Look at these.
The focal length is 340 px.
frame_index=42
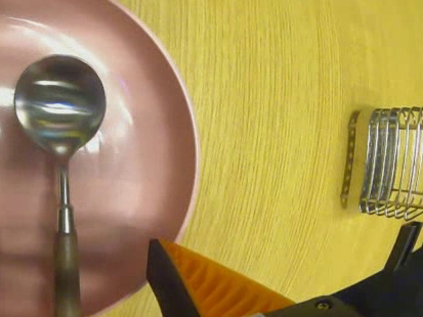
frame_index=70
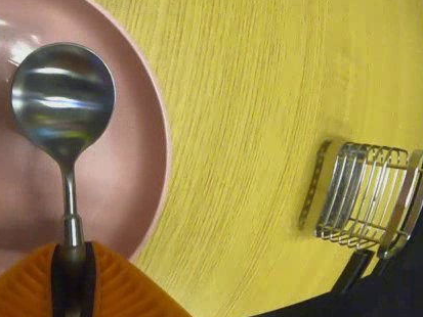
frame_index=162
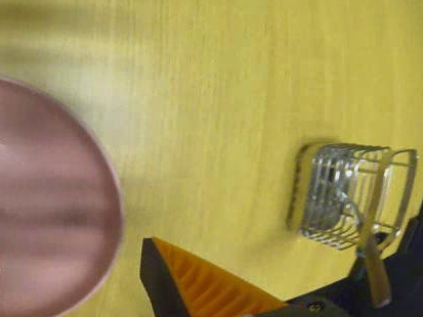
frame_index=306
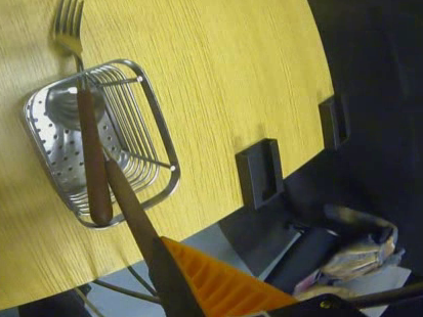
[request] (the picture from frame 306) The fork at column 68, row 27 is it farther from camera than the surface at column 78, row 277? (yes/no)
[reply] no
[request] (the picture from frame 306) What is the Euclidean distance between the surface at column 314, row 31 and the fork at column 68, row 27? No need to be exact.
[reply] It comes to 0.40 m.
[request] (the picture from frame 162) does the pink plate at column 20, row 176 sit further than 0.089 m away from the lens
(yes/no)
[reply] yes
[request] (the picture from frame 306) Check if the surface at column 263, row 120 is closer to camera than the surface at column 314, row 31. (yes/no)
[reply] yes
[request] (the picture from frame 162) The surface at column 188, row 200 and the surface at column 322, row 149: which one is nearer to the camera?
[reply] Should be the surface at column 188, row 200.
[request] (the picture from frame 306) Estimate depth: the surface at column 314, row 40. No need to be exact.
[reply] About 0.50 m from the camera.
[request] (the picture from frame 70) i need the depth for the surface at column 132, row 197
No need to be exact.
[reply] 0.18 m from the camera.
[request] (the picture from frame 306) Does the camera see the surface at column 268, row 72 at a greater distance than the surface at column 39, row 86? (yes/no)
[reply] yes
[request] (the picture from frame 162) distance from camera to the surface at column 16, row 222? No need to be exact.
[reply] Maybe 0.19 m.
